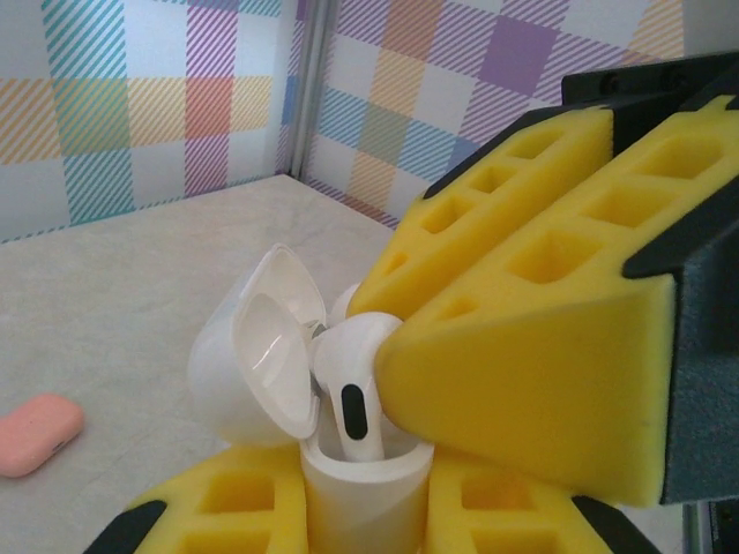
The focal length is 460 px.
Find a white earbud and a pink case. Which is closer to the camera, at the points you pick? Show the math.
White earbud: pixel (344, 349), depth ≈ 6.8 cm
Pink case: pixel (50, 420), depth ≈ 31.7 cm
Comparison: 6.8 < 31.7
Closer: white earbud
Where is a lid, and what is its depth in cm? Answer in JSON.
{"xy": [252, 392], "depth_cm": 5.7}
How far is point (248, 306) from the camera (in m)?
0.073
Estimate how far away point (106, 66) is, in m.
0.528
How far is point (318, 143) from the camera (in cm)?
87.9
